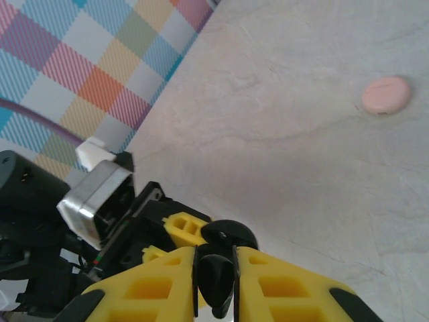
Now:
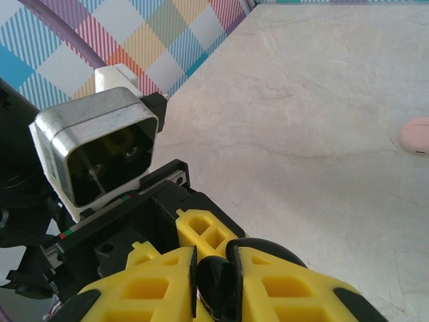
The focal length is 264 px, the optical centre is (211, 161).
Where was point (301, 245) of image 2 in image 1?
[284, 226]
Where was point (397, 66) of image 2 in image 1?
[354, 32]
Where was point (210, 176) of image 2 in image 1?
[195, 174]
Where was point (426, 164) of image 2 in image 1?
[390, 124]
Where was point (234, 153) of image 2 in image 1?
[214, 148]
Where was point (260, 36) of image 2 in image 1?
[227, 29]
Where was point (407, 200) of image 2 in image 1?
[376, 163]
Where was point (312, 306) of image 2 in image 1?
on the gripper
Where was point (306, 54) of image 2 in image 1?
[270, 37]
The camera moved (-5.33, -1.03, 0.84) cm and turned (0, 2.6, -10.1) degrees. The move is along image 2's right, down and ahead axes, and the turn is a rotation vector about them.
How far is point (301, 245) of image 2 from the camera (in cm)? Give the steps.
In image 1: (284, 226)
Lens distortion: small
With the camera's turn undone = (284, 226) rotated by (0, -2.6, 10.1) degrees = (259, 236)
Parallax in x = 259 − 301 = -42 px
Pixels from centre = 259 − 211 = 48 px
Depth = (focal length × move right − pixels from centre × move ahead) ÷ parallax = (264 × (-5.33) − 48 × 0.84) ÷ (-42) = (-1407.12 − 40.32) ÷ (-42) = -1447.44 ÷ (-42) = 34.5 cm
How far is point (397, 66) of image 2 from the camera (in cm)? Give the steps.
In image 1: (354, 32)
Lens distortion: small
With the camera's turn undone = (354, 32) rotated by (0, -2.6, 10.1) degrees = (359, 61)
Parallax in x = 359 − 397 = -38 px
Pixels from centre = 359 − 211 = 148 px
Depth = (focal length × move right − pixels from centre × move ahead) ÷ parallax = (264 × (-5.33) − 148 × 0.84) ÷ (-38) = (-1407.12 − 124.32) ÷ (-38) = -1531.44 ÷ (-38) = 40.3 cm
